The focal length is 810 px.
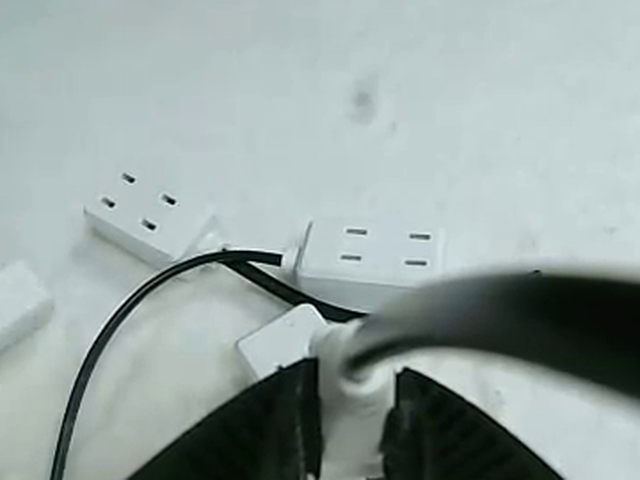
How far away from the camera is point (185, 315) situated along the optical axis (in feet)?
0.949

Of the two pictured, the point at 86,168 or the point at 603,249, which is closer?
the point at 603,249

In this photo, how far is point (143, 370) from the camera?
0.278m

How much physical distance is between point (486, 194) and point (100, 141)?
0.172 meters

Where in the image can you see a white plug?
(352, 409)

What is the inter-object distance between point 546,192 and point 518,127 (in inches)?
1.54

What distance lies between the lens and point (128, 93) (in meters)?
0.384

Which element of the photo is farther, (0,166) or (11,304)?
(0,166)

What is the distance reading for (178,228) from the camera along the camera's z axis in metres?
0.304

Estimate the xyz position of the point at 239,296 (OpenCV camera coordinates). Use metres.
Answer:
(-0.029, 0.020, 0.290)

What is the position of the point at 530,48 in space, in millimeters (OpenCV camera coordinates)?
(94, -85, 356)

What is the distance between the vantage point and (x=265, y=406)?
12.9 centimetres

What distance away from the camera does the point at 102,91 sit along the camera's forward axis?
38.8 centimetres

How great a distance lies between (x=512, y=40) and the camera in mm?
362

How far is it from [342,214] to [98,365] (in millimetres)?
103

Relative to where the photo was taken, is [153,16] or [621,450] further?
[153,16]

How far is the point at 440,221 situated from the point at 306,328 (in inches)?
2.95

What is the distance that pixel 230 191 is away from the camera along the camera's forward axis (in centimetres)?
32.7
